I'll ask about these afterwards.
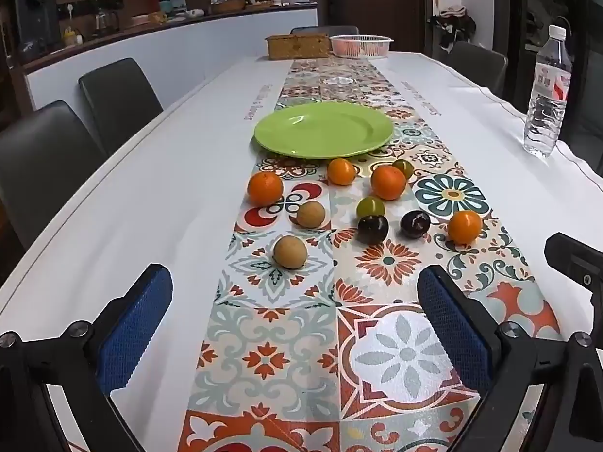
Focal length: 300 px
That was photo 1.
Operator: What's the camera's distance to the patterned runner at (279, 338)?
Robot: Approx. 193 millimetres
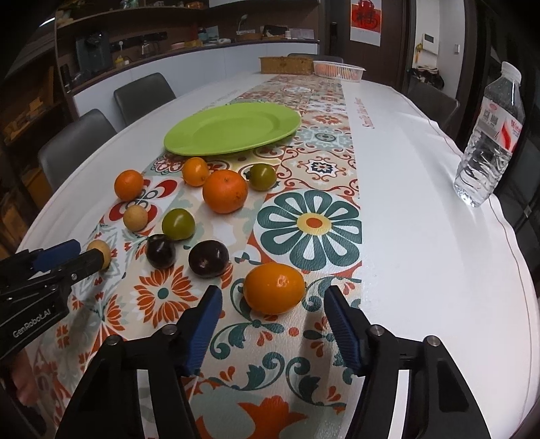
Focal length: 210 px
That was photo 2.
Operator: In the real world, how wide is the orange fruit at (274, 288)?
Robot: Approx. 36 millimetres
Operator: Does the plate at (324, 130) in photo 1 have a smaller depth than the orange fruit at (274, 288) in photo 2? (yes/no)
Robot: No
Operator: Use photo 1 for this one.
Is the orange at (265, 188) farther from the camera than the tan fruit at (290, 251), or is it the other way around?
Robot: The orange
